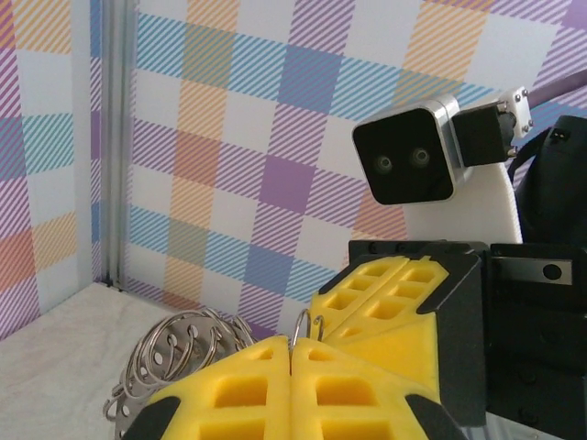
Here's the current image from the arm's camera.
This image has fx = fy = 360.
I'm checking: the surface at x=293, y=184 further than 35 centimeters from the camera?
Yes.
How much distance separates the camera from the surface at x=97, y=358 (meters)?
Approximately 0.569 meters.
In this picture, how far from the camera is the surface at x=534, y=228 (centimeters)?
Approximately 18.5 centimeters.
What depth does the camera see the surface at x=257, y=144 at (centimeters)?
Approximately 62.0 centimeters.
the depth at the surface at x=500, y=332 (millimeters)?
Approximately 142 millimeters.
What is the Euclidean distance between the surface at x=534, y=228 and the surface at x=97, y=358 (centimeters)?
Approximately 61.6 centimeters.
